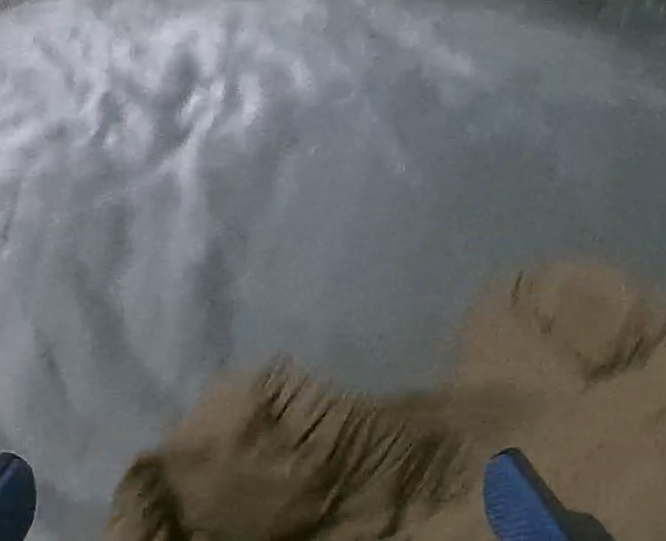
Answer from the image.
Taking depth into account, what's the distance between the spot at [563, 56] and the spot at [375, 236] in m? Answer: 0.670 metres.
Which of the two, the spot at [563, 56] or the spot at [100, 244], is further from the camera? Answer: The spot at [563, 56].
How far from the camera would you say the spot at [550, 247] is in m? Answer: 0.498 metres.
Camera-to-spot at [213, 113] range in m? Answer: 0.637 metres.
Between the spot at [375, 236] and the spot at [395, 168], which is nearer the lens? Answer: The spot at [375, 236].
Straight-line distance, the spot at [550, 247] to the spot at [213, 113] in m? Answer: 0.415 metres.
